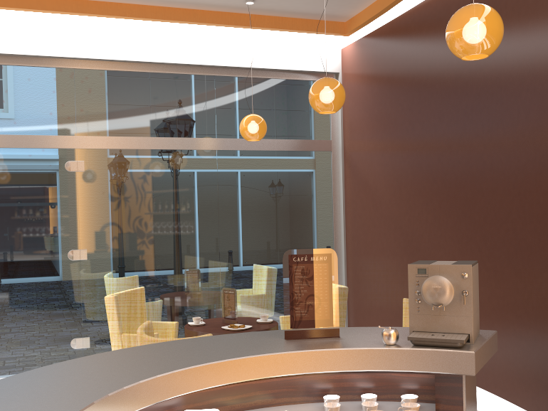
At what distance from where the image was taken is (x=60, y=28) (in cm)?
696

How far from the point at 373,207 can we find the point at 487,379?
2580mm

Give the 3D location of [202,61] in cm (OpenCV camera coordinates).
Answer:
(-85, -171, 753)

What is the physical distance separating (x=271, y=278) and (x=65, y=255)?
250 centimetres

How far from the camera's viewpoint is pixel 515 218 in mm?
5072

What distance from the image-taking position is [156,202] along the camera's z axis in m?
7.37

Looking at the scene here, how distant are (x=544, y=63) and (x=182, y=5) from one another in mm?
3890

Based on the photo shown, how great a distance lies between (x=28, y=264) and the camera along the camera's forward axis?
269 inches

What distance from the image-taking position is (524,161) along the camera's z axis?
494 cm

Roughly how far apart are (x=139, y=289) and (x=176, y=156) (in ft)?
6.42

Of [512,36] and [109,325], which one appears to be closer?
[512,36]

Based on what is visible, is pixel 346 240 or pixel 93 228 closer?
pixel 93 228

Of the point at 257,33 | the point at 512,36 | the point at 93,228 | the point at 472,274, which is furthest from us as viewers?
the point at 257,33

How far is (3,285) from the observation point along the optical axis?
6739 mm

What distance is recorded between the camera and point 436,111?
6.27 m

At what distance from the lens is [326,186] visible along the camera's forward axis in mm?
8180

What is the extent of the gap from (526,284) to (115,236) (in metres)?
4.40

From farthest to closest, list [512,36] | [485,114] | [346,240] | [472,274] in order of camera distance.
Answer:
[346,240] > [485,114] > [512,36] > [472,274]

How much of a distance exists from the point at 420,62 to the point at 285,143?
208 centimetres

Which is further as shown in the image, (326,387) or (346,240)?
(346,240)

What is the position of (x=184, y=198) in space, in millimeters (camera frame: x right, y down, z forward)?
(-1065, -80, 7498)

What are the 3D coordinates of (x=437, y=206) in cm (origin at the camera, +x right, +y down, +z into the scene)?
(161, 1, 627)

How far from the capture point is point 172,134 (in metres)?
7.47
